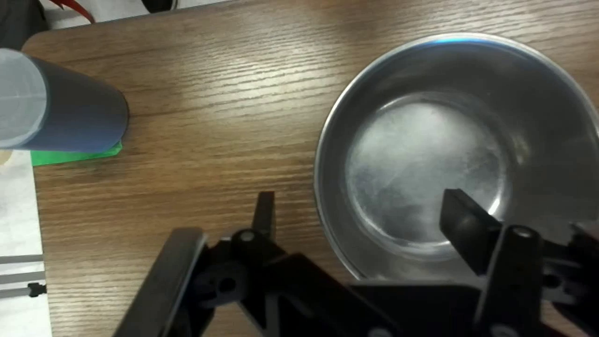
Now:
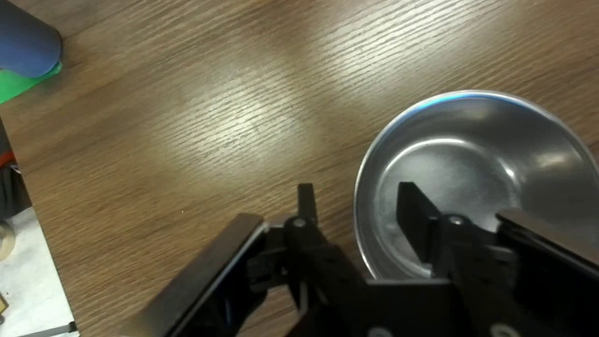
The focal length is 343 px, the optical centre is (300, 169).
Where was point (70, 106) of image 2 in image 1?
[117, 195]
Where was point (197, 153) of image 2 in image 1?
hidden
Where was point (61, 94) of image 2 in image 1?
[109, 177]
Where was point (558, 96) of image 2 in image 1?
out of view
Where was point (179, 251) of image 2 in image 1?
out of view
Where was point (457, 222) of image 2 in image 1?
on the gripper
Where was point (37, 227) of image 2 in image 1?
hidden
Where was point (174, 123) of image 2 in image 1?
hidden
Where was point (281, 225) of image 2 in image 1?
on the gripper
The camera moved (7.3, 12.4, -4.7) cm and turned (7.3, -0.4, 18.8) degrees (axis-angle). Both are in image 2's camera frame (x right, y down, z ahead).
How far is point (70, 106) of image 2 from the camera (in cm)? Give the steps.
Same point in image 1: (117, 195)
Lens distortion: small
Corrected for the turn = (117, 195) rotated by (-7.3, 0.4, -18.8) degrees = (141, 298)
Parallax in y = 298 - 106 = 192 px
Pixels from centre = 298 - 169 = 129 px
Depth = (focal length * move down - pixels from centre * move ahead) / parallax = (343 * 12.4 - 129 * (-4.7)) / 192 = (4253.2 - (-606.3)) / 192 = 4859.5 / 192 = 25.3 cm
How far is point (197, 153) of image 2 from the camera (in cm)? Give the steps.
Same point in image 1: hidden, so can't triangulate
Depth ≈ 24.2 cm
